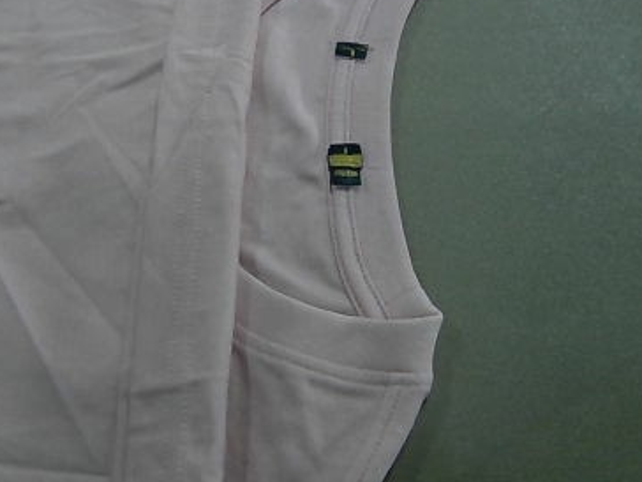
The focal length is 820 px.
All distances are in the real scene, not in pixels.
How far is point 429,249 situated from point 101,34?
0.524ft

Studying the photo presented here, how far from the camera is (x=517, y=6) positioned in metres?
0.314

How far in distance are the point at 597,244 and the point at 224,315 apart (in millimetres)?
126

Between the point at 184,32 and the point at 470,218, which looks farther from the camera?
the point at 184,32

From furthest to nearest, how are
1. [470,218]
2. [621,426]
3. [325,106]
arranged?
[325,106], [470,218], [621,426]

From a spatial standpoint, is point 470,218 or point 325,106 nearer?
point 470,218

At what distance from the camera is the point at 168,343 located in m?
0.273

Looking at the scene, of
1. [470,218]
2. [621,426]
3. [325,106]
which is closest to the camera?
[621,426]

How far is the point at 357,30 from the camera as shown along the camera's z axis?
0.315 meters

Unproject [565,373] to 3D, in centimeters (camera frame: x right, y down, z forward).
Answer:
(7.6, 4.1, 26.1)

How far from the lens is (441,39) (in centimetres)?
31.1

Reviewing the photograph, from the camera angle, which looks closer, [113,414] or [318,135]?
[113,414]

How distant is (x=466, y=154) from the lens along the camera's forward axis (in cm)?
29.2

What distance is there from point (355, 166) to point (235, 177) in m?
0.043

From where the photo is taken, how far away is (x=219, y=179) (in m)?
0.293

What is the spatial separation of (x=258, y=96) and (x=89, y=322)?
4.08 inches

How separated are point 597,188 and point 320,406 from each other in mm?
121

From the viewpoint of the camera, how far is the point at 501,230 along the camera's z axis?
280mm

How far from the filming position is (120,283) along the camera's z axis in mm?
283

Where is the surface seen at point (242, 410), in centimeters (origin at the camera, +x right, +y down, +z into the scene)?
(-2.5, 5.3, 26.4)

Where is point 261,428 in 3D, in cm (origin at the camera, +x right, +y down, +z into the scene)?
(-1.9, 5.8, 26.1)

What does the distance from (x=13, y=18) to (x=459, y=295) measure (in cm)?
21.5

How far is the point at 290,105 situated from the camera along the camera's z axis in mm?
305
